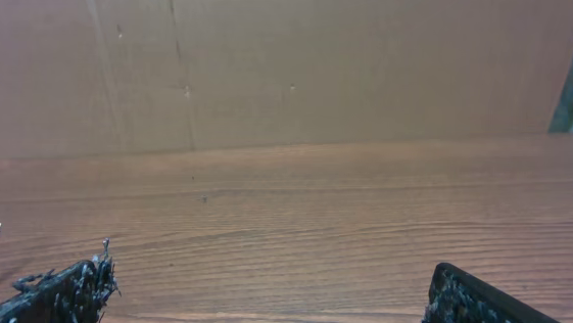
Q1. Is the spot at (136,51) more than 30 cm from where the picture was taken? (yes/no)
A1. yes

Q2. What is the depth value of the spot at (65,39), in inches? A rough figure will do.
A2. 22

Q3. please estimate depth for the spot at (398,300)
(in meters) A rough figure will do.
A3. 0.31

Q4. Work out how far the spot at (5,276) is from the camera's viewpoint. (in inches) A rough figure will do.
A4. 14

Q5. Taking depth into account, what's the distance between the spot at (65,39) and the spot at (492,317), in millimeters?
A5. 690

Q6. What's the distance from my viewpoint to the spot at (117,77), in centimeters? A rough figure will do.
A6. 58

